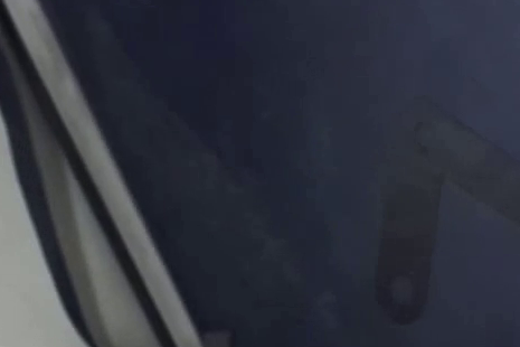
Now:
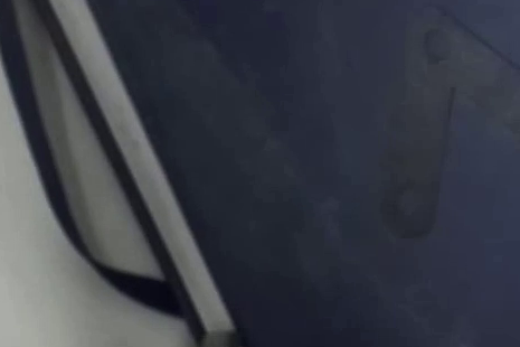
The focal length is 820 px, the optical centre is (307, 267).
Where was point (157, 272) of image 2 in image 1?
out of view
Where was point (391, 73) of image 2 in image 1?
[381, 168]
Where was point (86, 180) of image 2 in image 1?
[96, 278]
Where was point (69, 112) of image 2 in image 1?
[79, 215]
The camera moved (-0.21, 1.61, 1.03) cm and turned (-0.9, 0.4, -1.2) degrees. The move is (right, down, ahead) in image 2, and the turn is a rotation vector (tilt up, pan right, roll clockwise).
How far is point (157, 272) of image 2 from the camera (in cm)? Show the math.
Match in image 1: out of view, so can't triangulate
Depth by eye ≈ 17.0 cm
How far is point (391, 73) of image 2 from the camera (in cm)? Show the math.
Match in image 1: (381, 168)
Lens distortion: small
With the camera's turn undone = (381, 168) rotated by (0.9, -0.4, 1.2) degrees = (378, 156)
Shift in y = 156 - 73 = 83 px
Pixels from centre = 156 - 267 = -111 px
Depth = (focal length · move down - pixels from centre · move ahead) / shift = (820 · 1.61 - (-111) · 1.03) / 83 = (1320.2 - (-114.33)) / 83 = 1434.53 / 83 = 17.3 cm
